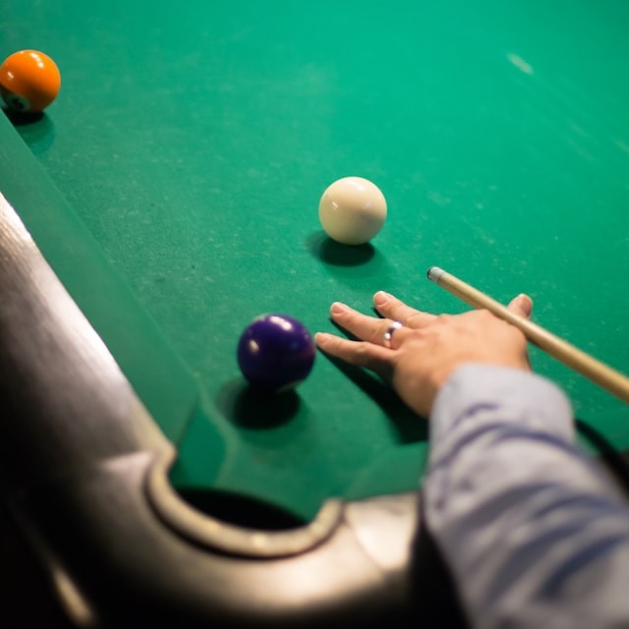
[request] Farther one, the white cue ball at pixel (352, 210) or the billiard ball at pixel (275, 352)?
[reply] white cue ball
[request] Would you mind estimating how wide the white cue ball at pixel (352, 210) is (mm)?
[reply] 59
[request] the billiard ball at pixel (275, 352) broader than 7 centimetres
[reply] No.
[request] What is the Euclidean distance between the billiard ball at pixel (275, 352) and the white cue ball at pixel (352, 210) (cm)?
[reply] 25.9
